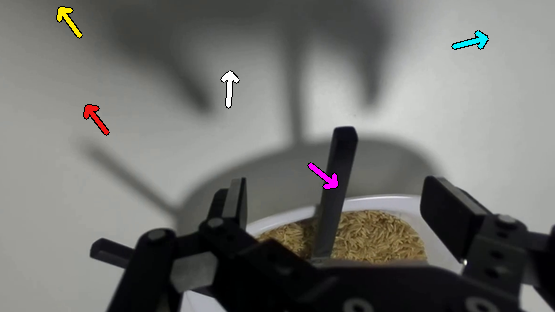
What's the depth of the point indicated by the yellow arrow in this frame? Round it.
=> 15 cm
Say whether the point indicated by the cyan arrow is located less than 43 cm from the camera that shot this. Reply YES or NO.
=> YES
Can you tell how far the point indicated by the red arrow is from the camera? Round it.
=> 18 cm
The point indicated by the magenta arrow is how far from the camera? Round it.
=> 15 cm
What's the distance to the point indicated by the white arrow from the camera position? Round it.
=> 17 cm
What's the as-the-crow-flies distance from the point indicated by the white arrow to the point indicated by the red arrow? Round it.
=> 9 cm
